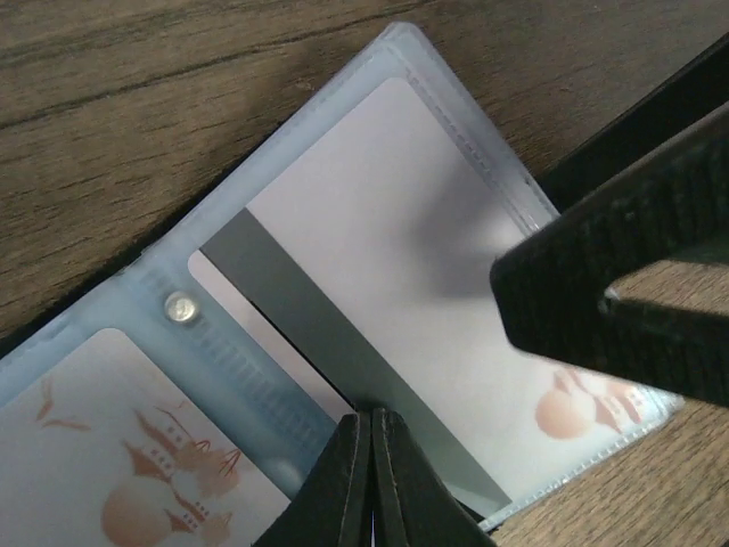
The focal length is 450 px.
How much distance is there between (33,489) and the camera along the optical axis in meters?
0.080

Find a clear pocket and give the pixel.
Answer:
(439,86)

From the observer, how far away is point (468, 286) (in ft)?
0.291

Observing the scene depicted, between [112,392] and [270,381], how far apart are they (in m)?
0.029

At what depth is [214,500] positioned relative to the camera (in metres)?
0.088

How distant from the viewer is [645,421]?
3.69 inches

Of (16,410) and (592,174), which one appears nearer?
(16,410)

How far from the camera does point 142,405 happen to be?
84 mm

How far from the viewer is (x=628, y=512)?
12.2 centimetres

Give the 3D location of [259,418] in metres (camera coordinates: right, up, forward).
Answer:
(-0.022, -0.028, 0.089)

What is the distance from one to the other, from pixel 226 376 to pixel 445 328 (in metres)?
0.044

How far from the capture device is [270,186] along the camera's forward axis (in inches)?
3.28

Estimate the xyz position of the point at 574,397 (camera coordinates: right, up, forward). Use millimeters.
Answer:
(43, -25, 93)

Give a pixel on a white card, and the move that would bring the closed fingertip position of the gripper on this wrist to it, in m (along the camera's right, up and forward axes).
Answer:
(376, 228), offset (0.001, 0.044, -0.010)

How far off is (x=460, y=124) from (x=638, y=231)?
0.140 ft

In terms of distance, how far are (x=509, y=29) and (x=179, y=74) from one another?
0.086 metres

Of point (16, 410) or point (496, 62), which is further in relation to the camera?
point (496, 62)

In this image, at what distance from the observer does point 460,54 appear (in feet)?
0.378

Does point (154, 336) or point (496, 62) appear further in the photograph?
point (496, 62)
